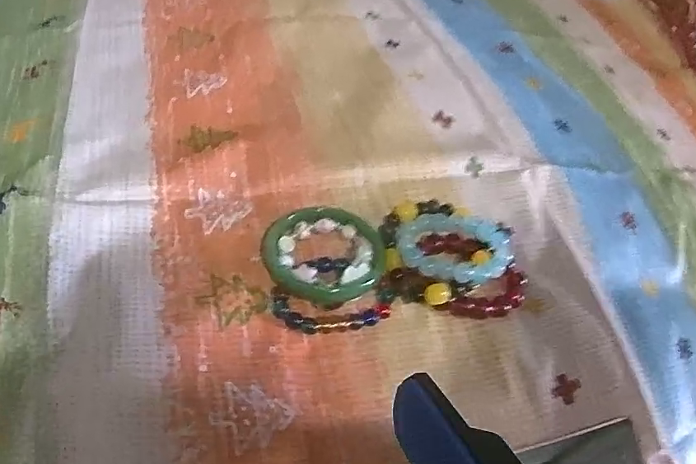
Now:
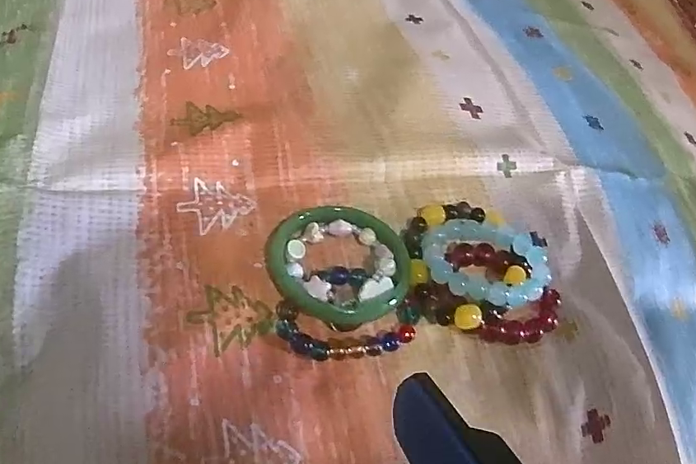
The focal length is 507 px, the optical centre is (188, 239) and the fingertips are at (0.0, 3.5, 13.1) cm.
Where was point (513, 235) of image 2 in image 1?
[477, 224]
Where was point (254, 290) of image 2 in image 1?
[252, 278]
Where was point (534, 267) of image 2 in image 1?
[497, 250]
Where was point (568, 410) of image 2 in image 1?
[537, 375]
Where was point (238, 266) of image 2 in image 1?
[238, 258]
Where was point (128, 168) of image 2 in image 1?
[142, 181]
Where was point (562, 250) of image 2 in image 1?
[528, 237]
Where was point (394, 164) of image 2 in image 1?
[372, 170]
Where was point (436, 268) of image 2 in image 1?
[407, 254]
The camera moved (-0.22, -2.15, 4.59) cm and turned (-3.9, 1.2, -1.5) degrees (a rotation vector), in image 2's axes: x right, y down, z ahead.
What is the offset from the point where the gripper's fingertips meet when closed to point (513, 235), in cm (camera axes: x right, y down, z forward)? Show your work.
In image 1: (477, 224)
Lens distortion: too large to triangulate
Depth: about 23.6 cm
Right of the camera: about 17.8 cm
Down from the camera: about -0.2 cm
From the fingertips = (right, down, depth) - fingertips = (17.8, -0.2, 23.6) - (0.0, 3.5, 13.1) = (17.8, -3.7, 10.5) cm
Between the fingers? no
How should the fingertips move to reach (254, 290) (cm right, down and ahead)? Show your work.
In image 1: (252, 278)
Lens distortion: small
Without the rotation = (252, 278) rotated by (3.9, -1.2, 1.5) degrees = (240, 245)
Parallax in y = 245 - 290 = -45 px
Pixels from centre = 245 - 239 = 6 px
Depth = (focal length * move down - pixels from centre * move ahead) / parallax = (507 * (-2.15) - 6 * 4.59) / (-45) = (-1090.05 - 27.54) / (-45) = -1117.59 / (-45) = 24.8 cm
Right of the camera = (x - centre x) * depth / focal length = (254 - 188) * 24.8 / 507 = 3.2 cm
Down from the camera = (y - centre y) * depth / focal length = (290 - 239) * 24.8 / 507 = 2.5 cm
From the fingertips = (right, down, depth) - fingertips = (3.2, 2.5, 24.8) - (0.0, 3.5, 13.1) = (3.2, -1.0, 11.7) cm
Between the fingers? no
